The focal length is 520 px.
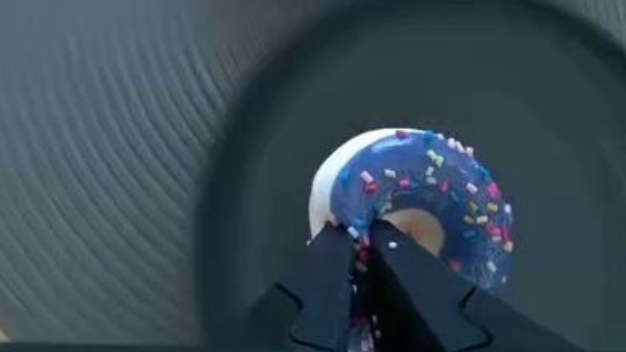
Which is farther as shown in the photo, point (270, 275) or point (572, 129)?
point (572, 129)

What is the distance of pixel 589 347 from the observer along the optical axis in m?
0.20

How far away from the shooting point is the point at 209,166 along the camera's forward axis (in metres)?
0.19

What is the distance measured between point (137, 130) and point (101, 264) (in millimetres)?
48

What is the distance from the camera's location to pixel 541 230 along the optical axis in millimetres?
209

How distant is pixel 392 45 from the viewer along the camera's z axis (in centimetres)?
20.3

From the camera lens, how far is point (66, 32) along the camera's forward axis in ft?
0.61

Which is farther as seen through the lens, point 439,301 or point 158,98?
point 158,98

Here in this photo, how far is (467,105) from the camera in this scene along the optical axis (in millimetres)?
212

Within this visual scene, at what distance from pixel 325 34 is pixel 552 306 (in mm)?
135

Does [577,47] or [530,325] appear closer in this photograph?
[530,325]

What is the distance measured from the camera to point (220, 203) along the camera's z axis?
0.18 metres

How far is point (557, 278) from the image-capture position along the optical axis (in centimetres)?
20.7

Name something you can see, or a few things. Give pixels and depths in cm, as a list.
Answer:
- dark grey plate (615, 182): 21.6 cm

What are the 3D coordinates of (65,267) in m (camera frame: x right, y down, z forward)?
(-0.083, 0.031, 0.172)

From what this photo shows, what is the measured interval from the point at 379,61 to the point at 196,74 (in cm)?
7.1

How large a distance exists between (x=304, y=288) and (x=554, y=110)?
18.1 centimetres

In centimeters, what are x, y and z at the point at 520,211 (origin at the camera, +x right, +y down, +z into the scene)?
(8.2, 1.4, 20.9)
